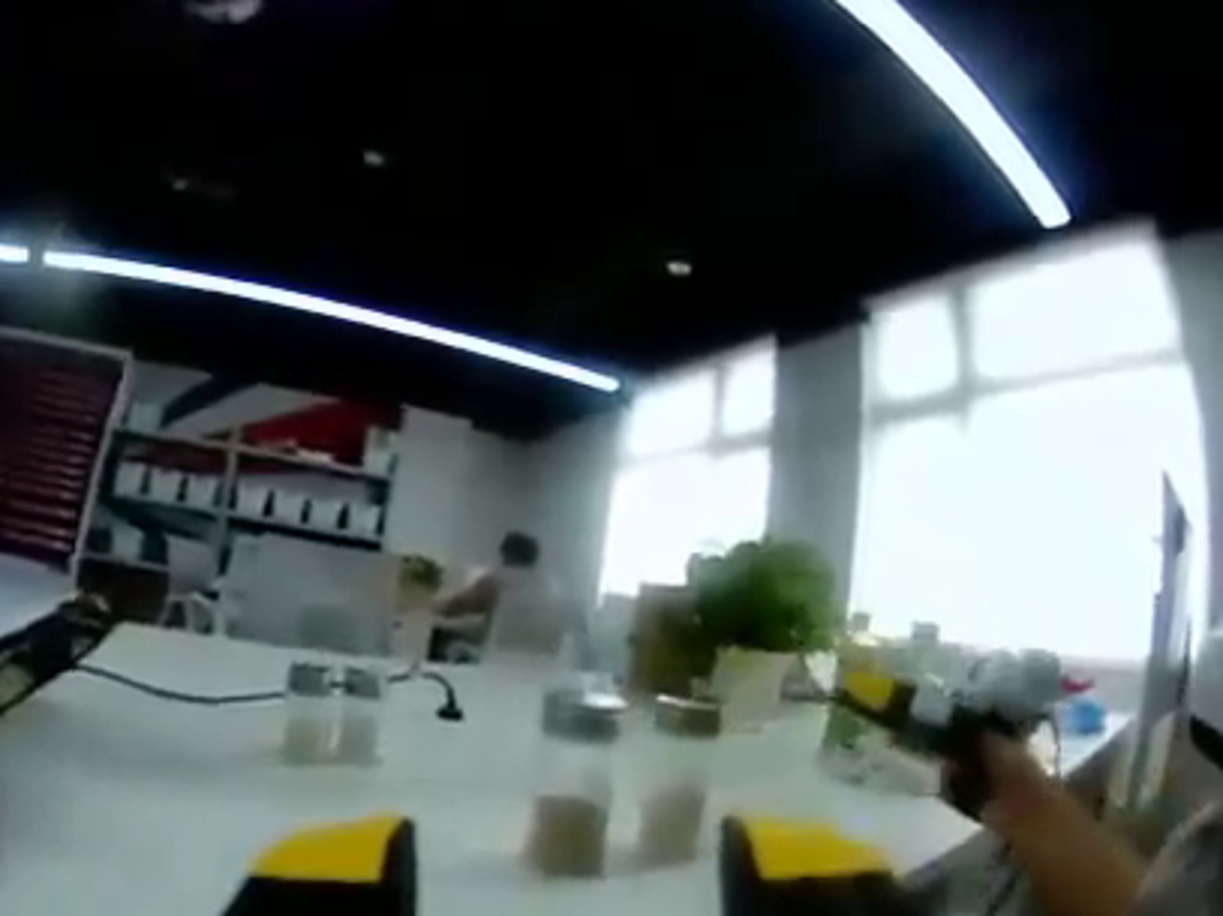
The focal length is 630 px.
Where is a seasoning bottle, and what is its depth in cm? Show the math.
Location: (578, 719)
Edge pixels: (540, 780), (612, 788)
Apparent size = sqrt((612 - 540)^2 + (788 - 780)^2) = 72 px
Physical size: about 4.8 cm
Distance = focal length * physical size / apparent size = 630 * 4.8 / 72 = 42.0 cm
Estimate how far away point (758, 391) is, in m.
3.724
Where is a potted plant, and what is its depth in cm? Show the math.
Location: (767, 596)
Edge pixels: (703, 647), (834, 611)
Apparent size = sqrt((834 - 703)^2 + (647 - 611)^2) = 136 px
Physical size: about 27.9 cm
Distance = focal length * physical size / apparent size = 630 * 27.9 / 136 = 129.2 cm
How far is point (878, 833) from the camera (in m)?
0.490
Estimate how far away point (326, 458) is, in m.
5.073
